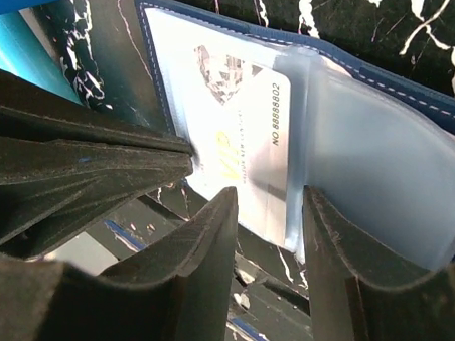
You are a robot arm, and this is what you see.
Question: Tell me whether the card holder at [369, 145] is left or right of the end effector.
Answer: right

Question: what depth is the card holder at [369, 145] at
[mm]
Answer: 119

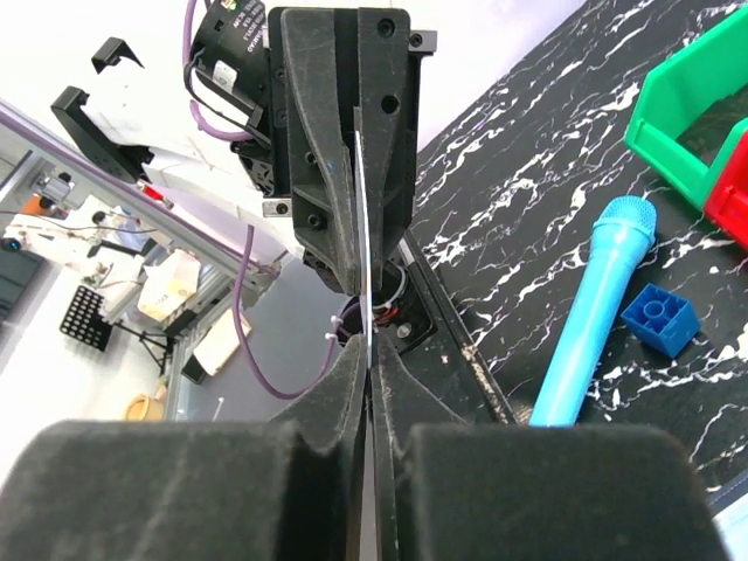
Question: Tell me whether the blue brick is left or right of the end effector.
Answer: right

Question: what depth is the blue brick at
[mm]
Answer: 321

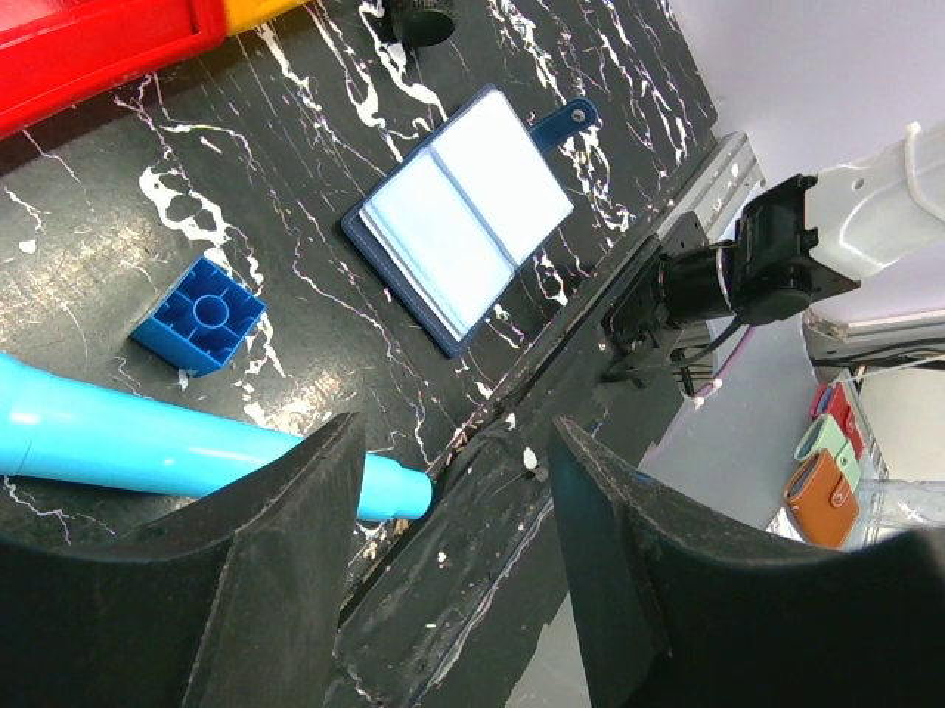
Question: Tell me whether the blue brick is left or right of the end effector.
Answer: left

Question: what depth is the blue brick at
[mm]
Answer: 218

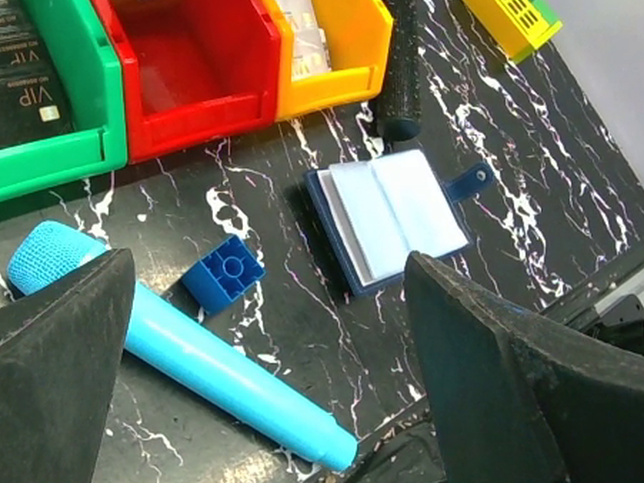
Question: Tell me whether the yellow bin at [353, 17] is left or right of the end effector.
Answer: right

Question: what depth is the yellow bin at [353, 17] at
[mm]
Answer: 472

